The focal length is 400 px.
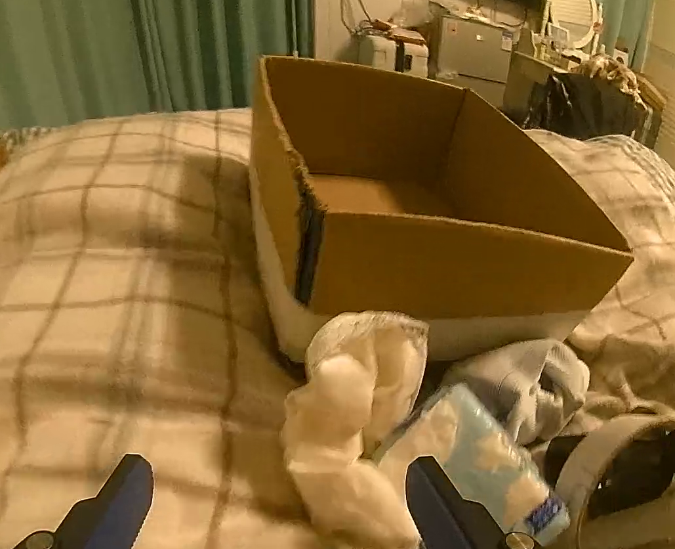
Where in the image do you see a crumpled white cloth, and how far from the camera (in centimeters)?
[346, 425], 13.0 centimeters

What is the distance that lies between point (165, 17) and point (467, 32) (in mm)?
1504

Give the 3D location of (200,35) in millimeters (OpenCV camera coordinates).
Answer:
(-671, -1353, 1853)

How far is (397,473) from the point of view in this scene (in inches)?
5.31

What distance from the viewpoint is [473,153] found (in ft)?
1.084

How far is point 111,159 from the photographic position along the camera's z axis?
268 millimetres

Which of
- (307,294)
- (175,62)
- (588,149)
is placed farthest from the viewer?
(175,62)

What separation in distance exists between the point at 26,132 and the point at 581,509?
2.468 feet

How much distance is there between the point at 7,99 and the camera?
0.729 metres

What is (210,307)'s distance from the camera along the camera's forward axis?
0.199m

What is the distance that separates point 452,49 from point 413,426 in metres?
2.002

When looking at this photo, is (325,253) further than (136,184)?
No

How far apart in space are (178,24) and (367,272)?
227.9 cm

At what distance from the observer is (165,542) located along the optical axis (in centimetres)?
10.3

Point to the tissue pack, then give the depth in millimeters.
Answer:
(484, 458), 130 millimeters

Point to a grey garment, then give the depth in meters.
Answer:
(550, 379), 0.178 meters

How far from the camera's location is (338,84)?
1.010ft

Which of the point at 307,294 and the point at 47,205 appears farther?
the point at 47,205

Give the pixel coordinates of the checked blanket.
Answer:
[64,333]

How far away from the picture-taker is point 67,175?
24.0 centimetres

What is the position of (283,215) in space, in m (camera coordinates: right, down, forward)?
(-0.023, -0.026, 0.174)
